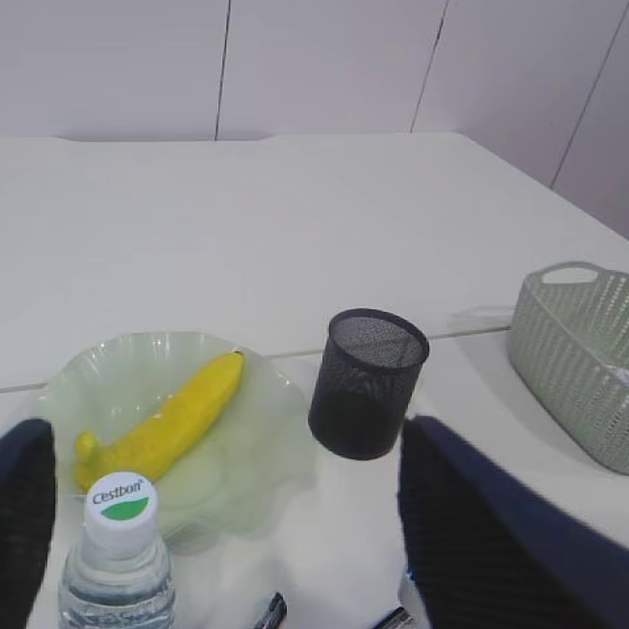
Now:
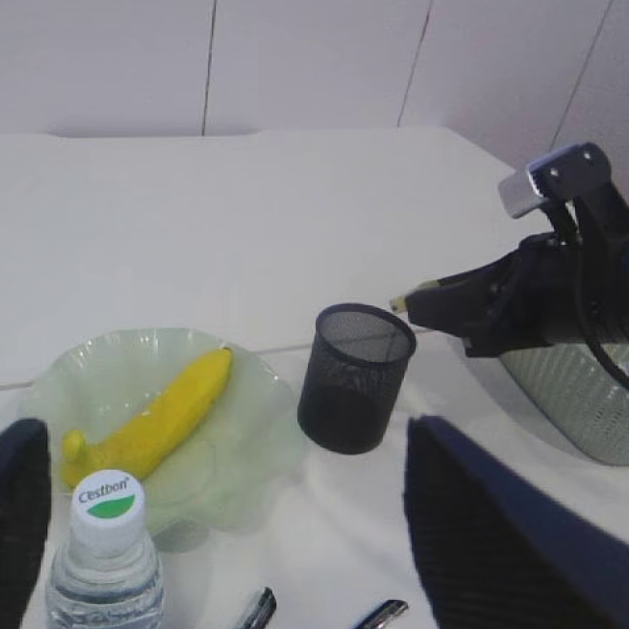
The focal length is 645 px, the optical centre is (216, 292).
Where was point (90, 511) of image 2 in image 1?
[103, 512]
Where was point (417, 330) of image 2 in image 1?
[430, 336]
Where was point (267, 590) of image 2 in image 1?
[277, 595]
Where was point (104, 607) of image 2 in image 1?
[116, 609]
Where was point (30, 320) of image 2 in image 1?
[44, 322]
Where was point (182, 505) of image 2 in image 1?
[193, 509]
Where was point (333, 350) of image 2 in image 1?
[345, 355]
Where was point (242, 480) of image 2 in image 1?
[253, 485]
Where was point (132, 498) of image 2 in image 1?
[145, 500]
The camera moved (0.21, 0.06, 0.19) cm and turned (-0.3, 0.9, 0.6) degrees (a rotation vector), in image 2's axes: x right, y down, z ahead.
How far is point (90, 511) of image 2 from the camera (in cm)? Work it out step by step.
Same point in image 1: (103, 512)
Lens distortion: small
With the camera's turn undone = (103, 512) rotated by (0.3, -0.9, -0.6) degrees = (95, 510)
Shift in x = 95 − 90 = 5 px, too small to triangulate
Depth ≈ 28.0 cm
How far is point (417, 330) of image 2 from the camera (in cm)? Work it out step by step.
Same point in image 1: (430, 336)
Lens distortion: small
With the camera's turn undone = (430, 336) rotated by (0.3, -0.9, -0.6) degrees = (419, 330)
Shift in x = 419 − 417 = 2 px, too small to triangulate
Depth ≈ 71.6 cm
